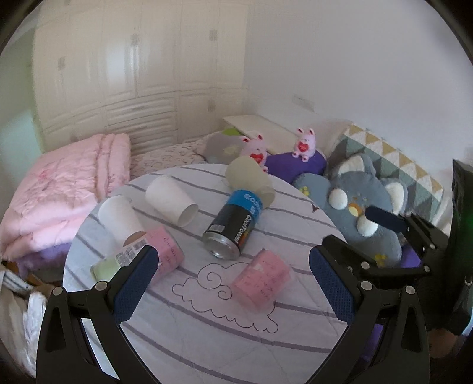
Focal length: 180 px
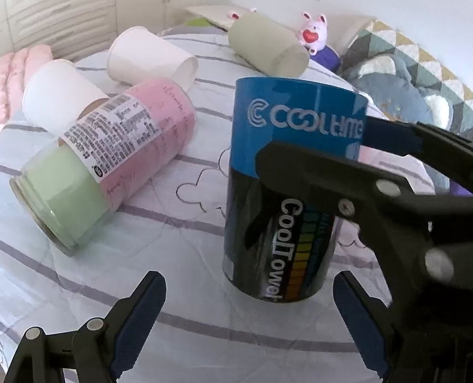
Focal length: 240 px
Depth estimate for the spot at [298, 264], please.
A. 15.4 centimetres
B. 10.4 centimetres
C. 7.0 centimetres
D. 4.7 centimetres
B
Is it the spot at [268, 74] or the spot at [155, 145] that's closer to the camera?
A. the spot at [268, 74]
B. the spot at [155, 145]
B
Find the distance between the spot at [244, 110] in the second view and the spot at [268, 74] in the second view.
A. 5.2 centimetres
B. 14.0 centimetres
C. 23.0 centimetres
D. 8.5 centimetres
C
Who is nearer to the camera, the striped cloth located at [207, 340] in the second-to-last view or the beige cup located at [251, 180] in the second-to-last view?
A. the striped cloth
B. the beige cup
A
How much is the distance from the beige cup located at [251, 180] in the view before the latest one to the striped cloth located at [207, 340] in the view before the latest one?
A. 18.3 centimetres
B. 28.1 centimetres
B
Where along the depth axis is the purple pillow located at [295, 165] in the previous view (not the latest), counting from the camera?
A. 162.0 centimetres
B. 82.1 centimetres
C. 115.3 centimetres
B
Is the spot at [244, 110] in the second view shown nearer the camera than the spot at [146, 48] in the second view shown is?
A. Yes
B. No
A
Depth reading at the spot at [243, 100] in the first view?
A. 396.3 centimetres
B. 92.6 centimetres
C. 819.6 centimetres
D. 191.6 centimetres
D
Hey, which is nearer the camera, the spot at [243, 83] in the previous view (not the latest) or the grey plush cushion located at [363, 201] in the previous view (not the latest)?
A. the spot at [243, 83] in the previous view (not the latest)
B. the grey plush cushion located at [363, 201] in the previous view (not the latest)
B
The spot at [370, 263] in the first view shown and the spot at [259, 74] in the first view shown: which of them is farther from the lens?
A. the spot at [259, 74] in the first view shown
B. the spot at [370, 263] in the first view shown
A
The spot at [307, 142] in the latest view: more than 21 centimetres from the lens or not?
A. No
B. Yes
A
